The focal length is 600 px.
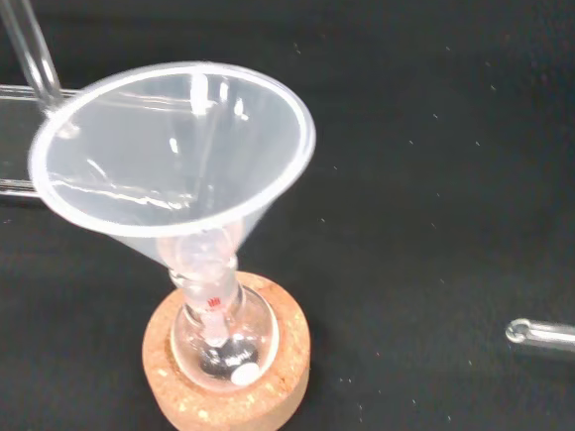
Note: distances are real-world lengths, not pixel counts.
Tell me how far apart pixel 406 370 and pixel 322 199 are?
12.1 centimetres

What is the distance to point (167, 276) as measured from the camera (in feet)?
1.13

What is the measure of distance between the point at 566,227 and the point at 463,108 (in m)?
0.12

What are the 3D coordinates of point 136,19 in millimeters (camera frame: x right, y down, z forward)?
(-128, -166, 512)

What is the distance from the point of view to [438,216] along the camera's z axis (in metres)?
0.37

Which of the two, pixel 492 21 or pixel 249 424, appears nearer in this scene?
pixel 249 424

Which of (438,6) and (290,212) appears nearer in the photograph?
(290,212)

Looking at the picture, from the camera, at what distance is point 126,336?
12.61 inches

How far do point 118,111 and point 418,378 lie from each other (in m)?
0.19

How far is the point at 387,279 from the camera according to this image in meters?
0.34

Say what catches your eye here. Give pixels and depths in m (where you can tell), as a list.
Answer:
- flask (221, 344): 0.262 m
- funnel (174, 160): 0.236 m
- cork ring (225, 396)

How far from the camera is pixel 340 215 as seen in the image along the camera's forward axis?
0.37 meters

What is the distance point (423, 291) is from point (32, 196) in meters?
0.25

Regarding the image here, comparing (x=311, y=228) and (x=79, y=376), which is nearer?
(x=79, y=376)

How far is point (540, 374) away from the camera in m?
0.31

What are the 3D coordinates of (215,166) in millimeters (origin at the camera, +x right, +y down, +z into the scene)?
(-28, -19, 237)

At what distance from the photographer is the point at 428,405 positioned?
0.30 m

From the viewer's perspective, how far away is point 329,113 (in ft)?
1.42
